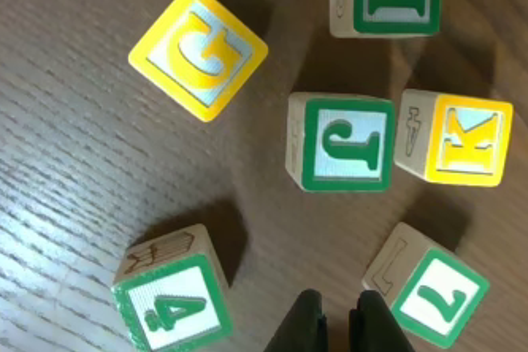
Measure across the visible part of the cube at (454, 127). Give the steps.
Actual size ≈ 3.0 cm
Opposite edges: (447, 182), (458, 96)
Size in the image = √((458 − 447)² + (182 − 96)²) = 87 px
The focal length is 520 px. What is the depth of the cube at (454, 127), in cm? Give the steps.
Depth = focal length × actual size ÷ size in the image = 520 × 3.0 ÷ 87 = 17.9 cm
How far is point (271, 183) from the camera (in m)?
0.191
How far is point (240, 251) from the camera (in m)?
0.192
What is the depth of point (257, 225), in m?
0.192
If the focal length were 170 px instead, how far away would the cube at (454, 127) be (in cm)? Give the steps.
Depth = focal length × actual size ÷ size in the image = 170 × 3.0 ÷ 87 = 5.9 cm
